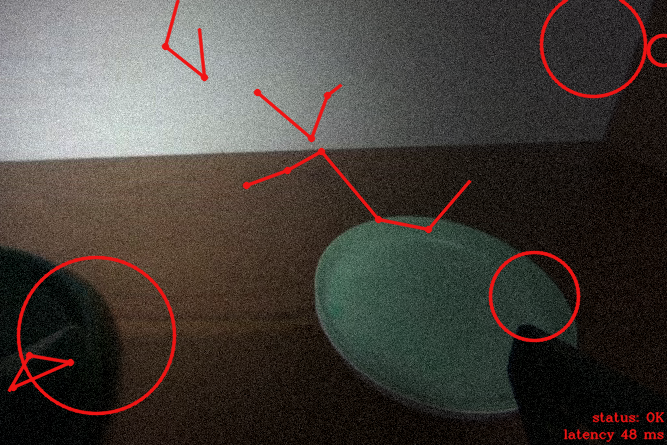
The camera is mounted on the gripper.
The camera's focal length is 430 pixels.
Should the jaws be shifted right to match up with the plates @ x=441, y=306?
Yes

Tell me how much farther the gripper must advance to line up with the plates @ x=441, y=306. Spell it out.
Eight inches

